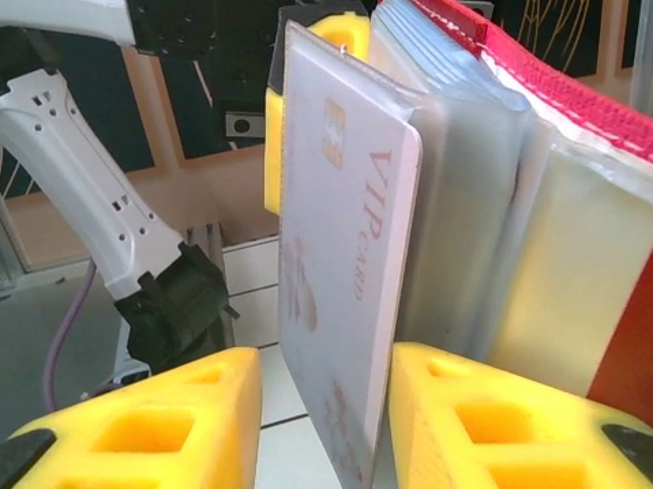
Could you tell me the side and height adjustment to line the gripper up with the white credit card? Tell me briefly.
Jog 0.4 cm to the right and 3.9 cm up.
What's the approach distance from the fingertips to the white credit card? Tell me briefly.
About 1.0 cm along the axis.
